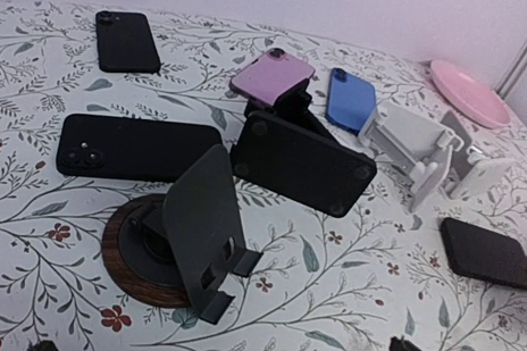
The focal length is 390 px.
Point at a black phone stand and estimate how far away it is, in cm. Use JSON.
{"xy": [186, 243], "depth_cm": 21.7}
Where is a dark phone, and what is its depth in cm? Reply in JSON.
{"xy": [482, 255], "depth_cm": 34.6}
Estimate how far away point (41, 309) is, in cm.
21.7
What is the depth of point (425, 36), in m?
0.67
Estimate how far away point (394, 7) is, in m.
0.61
